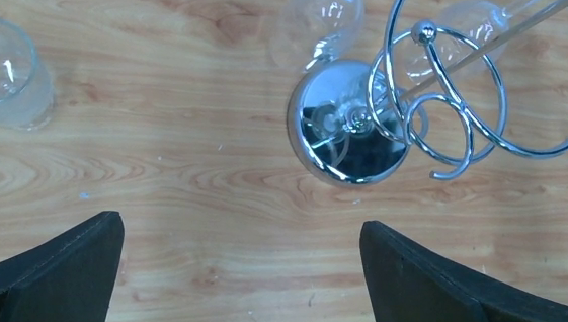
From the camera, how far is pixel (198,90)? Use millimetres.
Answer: 464 millimetres
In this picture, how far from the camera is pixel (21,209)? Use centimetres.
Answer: 39.0 centimetres
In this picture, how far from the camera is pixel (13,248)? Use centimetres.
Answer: 38.2 centimetres
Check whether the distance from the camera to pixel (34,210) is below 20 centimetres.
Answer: no
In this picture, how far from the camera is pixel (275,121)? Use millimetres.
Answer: 486 millimetres
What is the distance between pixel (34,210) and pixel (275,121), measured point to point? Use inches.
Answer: 10.3 inches
